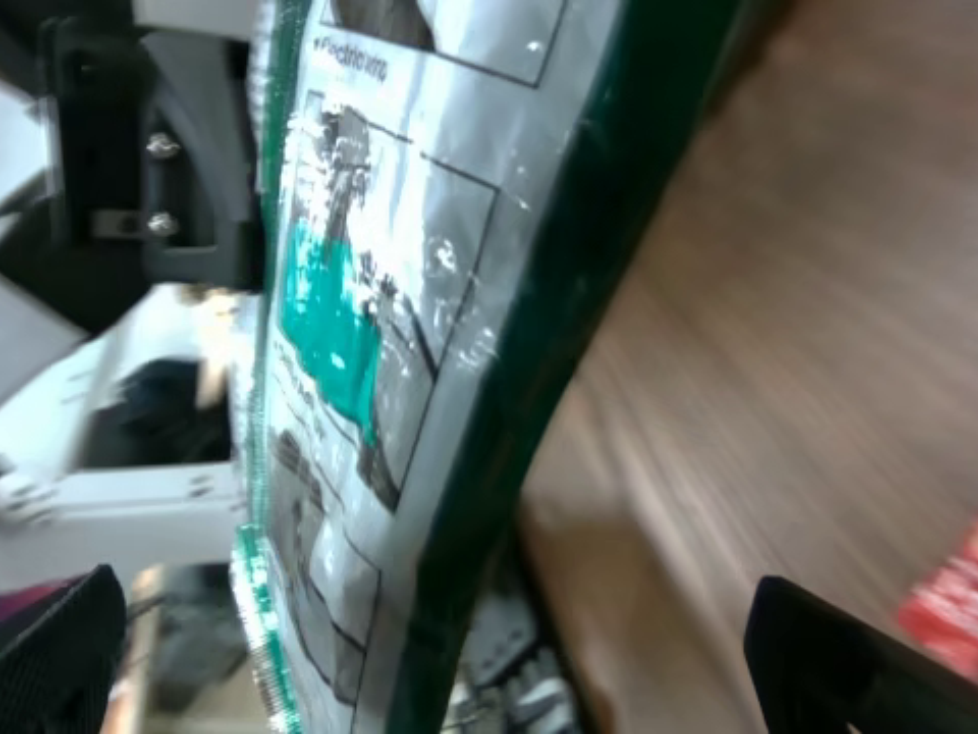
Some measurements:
Lining the jaws up with the red sachet requires a translation of 20.3 cm to the right and 11.8 cm down.
Counting only the direction the gripper points, the red sachet is ahead of the jaw tips by 11.9 cm.
